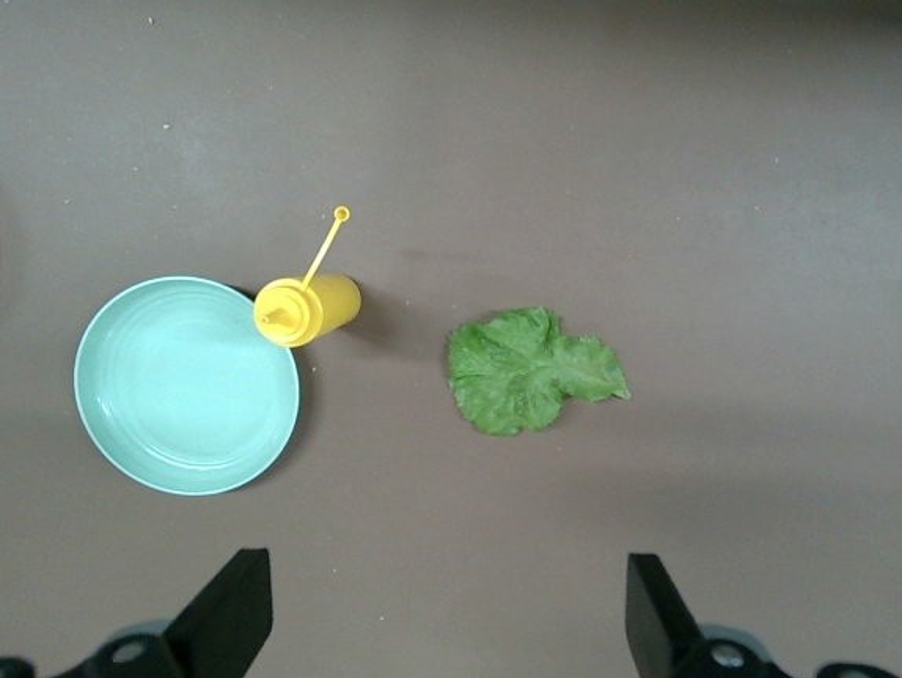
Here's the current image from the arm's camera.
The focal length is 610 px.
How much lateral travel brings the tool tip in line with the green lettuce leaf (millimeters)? 32 right
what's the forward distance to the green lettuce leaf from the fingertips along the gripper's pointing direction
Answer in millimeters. 394
